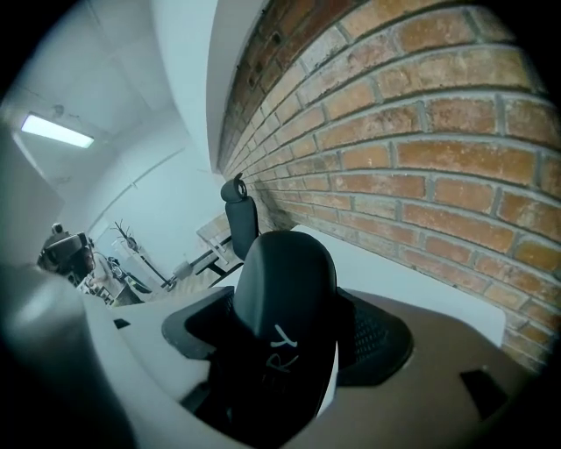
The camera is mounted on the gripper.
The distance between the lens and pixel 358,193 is 0.295 metres.
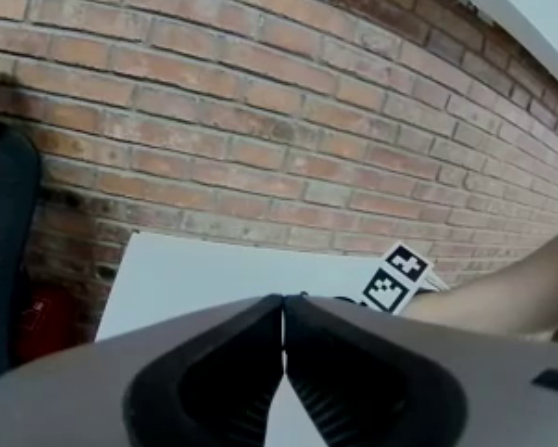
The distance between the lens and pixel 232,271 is 0.567 metres.
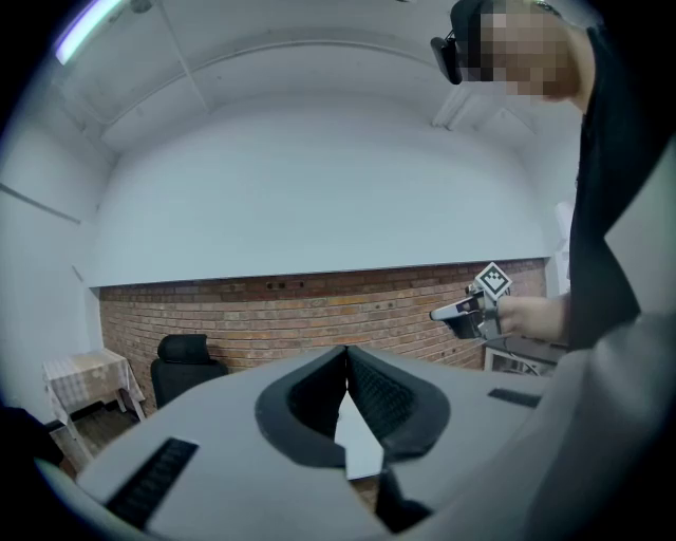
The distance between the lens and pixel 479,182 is 1.068 metres.
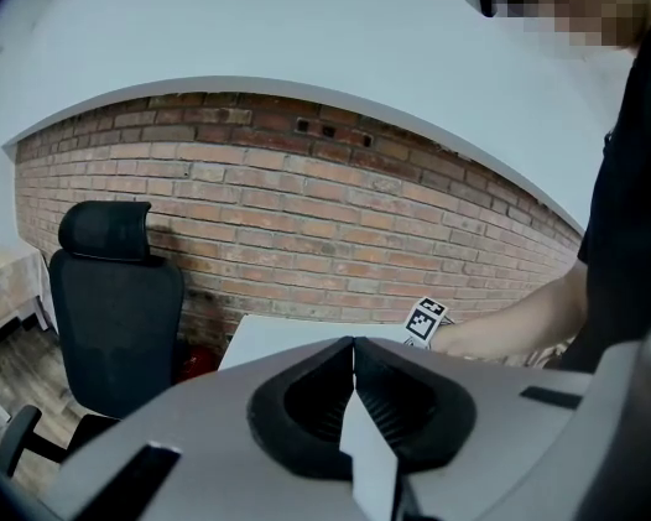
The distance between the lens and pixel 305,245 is 0.583 metres.
